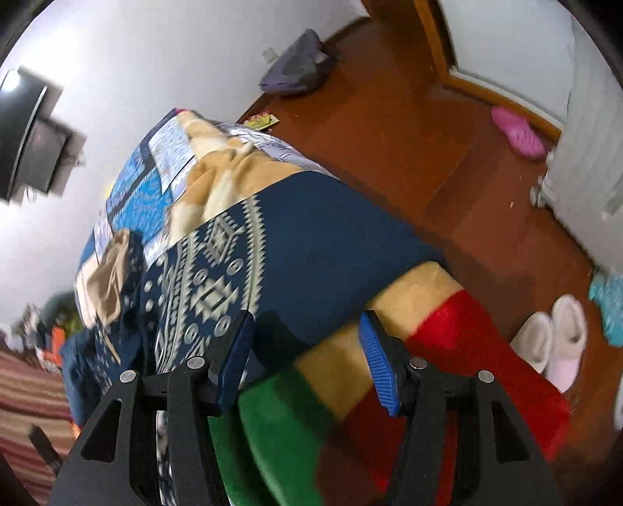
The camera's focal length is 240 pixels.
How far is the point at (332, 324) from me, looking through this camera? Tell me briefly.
Measured from the camera, the point at (332, 324) is 125 mm away.
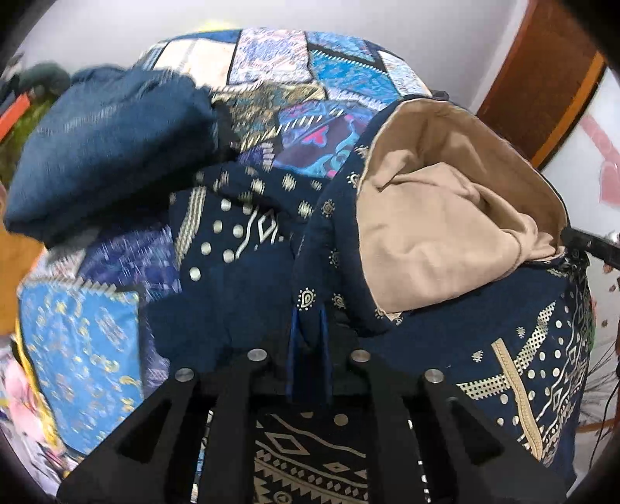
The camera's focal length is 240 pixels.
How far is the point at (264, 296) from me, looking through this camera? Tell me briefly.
Measured from the camera, the point at (264, 296) is 144 mm away.
